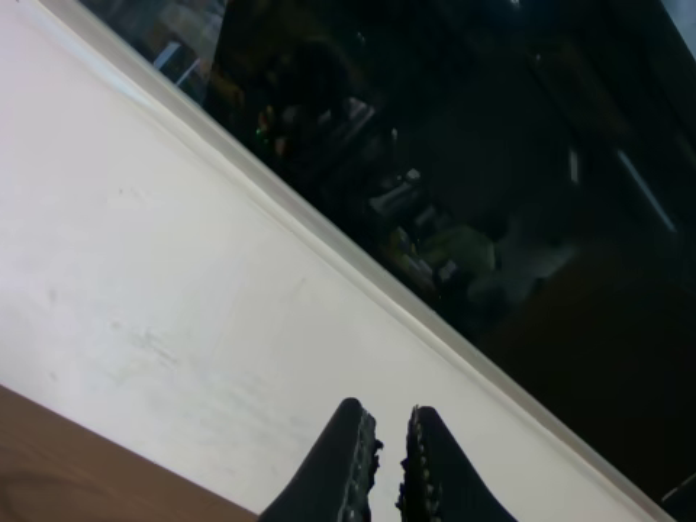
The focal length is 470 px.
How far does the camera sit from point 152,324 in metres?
0.535

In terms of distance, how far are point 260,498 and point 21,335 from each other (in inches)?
14.13

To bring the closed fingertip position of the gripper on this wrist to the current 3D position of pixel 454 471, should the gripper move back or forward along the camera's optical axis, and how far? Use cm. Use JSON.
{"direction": "back", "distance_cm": 3.1}

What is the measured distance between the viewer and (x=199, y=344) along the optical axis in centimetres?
55.1

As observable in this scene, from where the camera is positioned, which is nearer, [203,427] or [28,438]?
[28,438]

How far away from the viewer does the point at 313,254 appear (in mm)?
521

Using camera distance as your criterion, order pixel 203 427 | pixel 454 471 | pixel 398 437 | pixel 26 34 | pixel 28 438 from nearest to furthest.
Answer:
pixel 454 471
pixel 26 34
pixel 28 438
pixel 203 427
pixel 398 437

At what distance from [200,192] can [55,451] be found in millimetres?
330

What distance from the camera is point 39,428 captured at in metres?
0.543

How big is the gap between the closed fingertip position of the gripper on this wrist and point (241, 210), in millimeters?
424

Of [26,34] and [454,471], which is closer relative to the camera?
[454,471]

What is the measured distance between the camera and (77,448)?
0.555m

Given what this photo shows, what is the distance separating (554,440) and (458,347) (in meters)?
0.235

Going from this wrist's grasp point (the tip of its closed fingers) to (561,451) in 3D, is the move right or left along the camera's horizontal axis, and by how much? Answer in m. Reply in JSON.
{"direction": "right", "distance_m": 0.319}

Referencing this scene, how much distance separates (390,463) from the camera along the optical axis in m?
0.657

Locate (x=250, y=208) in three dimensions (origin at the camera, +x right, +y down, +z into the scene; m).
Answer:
(-0.099, -0.054, 0.493)

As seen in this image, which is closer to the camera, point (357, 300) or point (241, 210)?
point (241, 210)

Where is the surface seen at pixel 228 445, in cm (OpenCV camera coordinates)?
(-15.1, 23.6, 61.3)

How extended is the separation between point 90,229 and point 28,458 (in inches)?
9.79

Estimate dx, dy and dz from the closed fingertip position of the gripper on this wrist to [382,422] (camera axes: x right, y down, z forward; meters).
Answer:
(0.039, 0.182, 0.531)

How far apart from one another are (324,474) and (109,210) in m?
0.482

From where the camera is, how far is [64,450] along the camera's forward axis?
54.5 centimetres

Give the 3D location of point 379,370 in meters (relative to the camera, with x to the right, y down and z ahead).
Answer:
(0.041, 0.138, 0.592)

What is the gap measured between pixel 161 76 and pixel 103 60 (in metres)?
0.048

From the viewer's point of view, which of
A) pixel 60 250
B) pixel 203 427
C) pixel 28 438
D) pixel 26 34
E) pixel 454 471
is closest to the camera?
pixel 454 471

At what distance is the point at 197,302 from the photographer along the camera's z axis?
0.530m

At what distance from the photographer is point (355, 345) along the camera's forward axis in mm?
574
